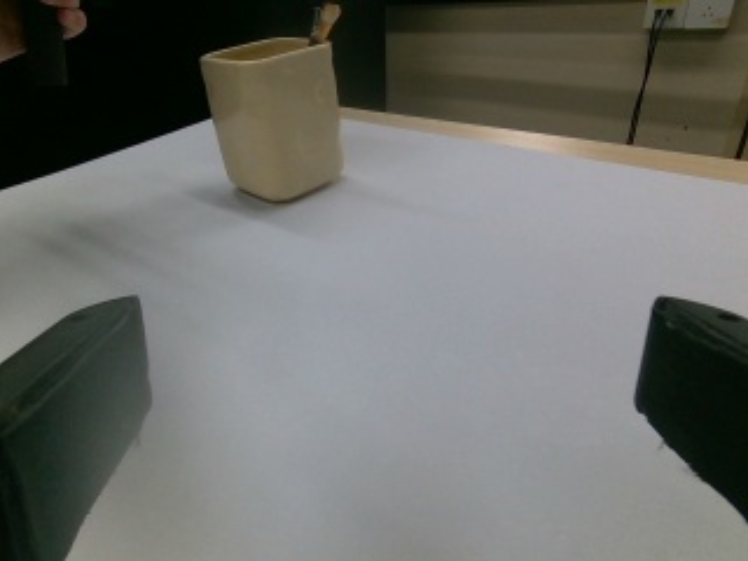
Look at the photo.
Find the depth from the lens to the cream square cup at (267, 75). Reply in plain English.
From where the picture was taken, the cream square cup at (267, 75) is about 355 mm away.
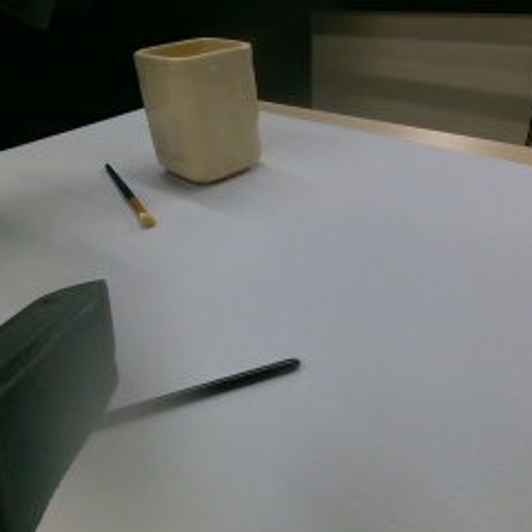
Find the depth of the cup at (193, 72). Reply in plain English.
From where the picture was taken, the cup at (193, 72) is about 383 mm away.
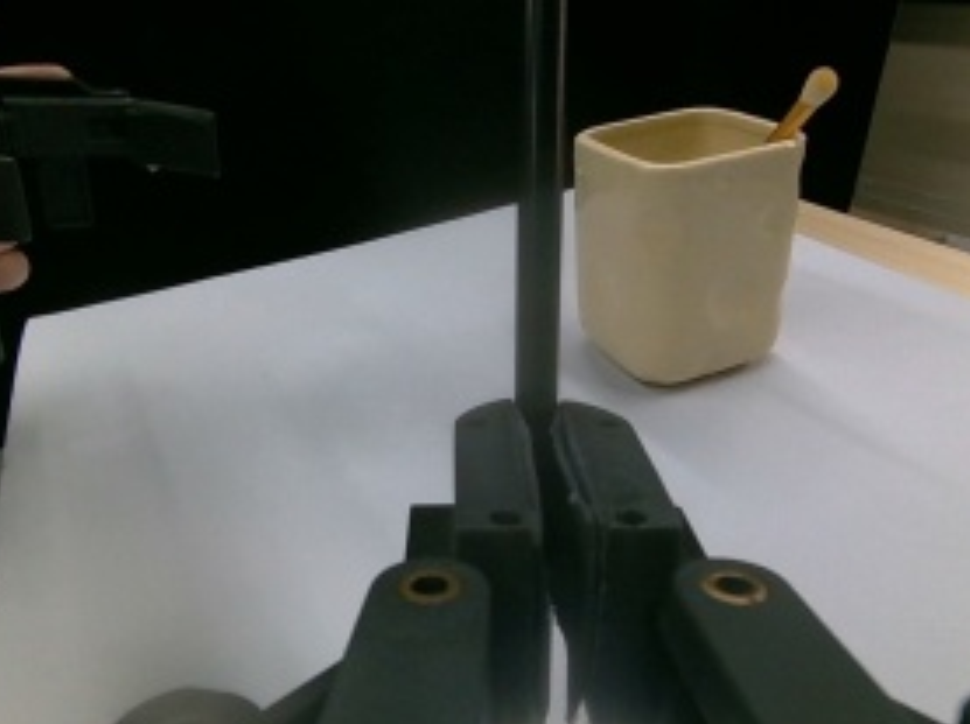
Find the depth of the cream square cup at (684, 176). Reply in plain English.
From where the picture was taken, the cream square cup at (684, 176) is about 308 mm away.
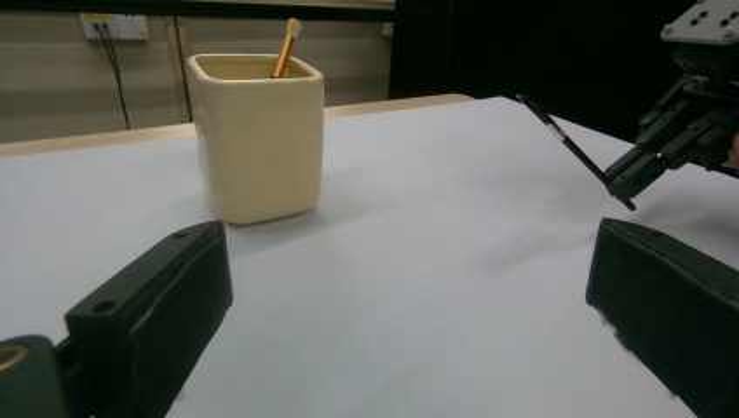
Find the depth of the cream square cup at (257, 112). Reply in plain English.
From where the picture was taken, the cream square cup at (257, 112) is about 242 mm away.
